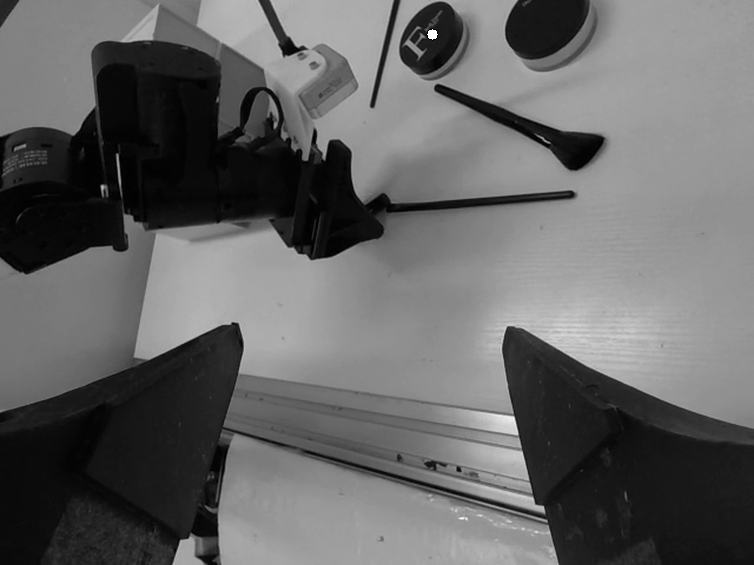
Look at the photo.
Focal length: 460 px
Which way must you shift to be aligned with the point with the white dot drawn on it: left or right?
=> My answer: right.
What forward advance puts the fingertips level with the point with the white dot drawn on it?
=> About 35.9 cm along the axis.
